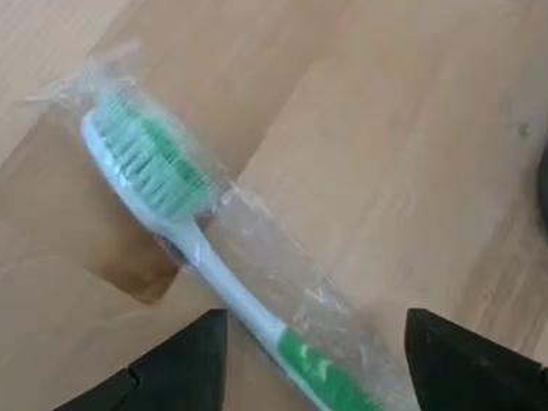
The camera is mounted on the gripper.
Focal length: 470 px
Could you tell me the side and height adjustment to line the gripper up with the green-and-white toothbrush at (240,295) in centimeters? 1.7 cm to the left and 0.8 cm up should do it.
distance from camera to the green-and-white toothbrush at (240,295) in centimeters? Depth: 10.8 cm.
